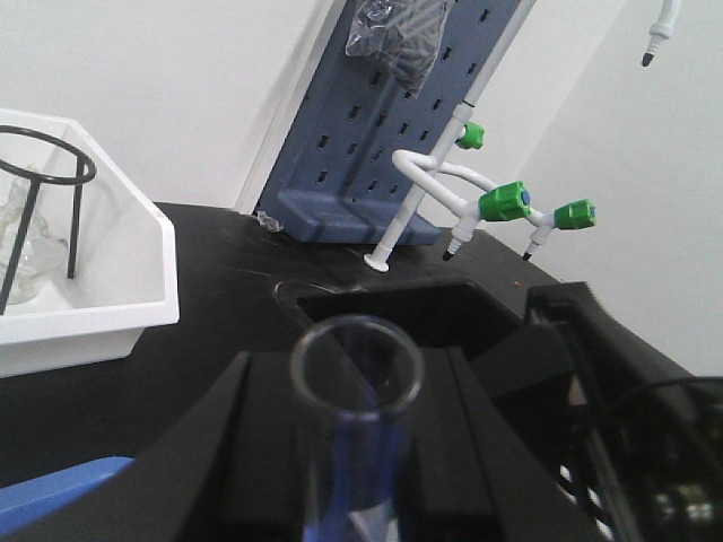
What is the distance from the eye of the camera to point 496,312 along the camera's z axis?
39.58 inches

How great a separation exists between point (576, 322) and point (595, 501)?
8.5cm

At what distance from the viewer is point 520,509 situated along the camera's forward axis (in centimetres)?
7.0

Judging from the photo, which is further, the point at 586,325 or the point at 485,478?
the point at 586,325

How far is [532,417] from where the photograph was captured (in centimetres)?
22.5

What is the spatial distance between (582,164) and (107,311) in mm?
1226

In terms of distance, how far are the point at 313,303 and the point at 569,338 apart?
0.517 m

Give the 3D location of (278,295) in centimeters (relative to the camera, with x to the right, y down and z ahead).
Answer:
(-8.2, 5.6, 65.7)

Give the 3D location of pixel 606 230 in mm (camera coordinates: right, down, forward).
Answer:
(607, -41, 1304)

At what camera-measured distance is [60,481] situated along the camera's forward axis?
0.295m

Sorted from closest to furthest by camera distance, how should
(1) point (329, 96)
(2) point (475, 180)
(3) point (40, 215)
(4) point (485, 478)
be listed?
(4) point (485, 478), (3) point (40, 215), (1) point (329, 96), (2) point (475, 180)

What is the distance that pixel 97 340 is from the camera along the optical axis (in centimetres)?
40.7

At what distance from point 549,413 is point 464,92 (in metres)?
0.873

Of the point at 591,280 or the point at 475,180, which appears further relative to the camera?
the point at 591,280

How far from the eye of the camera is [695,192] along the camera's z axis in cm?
119.1

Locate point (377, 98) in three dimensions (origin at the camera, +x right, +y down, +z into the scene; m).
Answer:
(0.046, -0.229, 0.845)

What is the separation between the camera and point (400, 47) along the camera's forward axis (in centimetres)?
71.9

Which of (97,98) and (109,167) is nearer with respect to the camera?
(109,167)

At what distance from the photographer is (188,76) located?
0.647m

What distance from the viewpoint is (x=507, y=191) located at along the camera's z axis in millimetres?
625

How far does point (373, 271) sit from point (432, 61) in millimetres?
320

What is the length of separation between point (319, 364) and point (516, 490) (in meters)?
0.033

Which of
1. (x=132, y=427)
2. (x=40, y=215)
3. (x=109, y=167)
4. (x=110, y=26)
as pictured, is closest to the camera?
(x=132, y=427)
